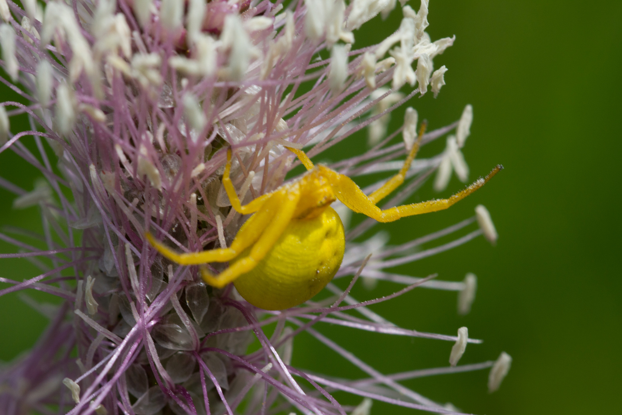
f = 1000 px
In three-dimensional space, how far apart are pixel 108,316 and the yellow crab spider seen at 298,233? Give it in mm. Roughly is fine.
13 mm
Could you estimate how far the yellow crab spider seen at 298,233 is from the camera?
[1] 26 mm [2] 51 mm
[2]
Give me the depth of pixel 306,192.
[1] 124 mm [2] 80 mm [3] 33 mm [4] 51 mm
[4]
What distance separates pixel 79,147 from the camera?
[1] 168 mm [2] 79 mm [3] 115 mm [4] 54 mm
[4]
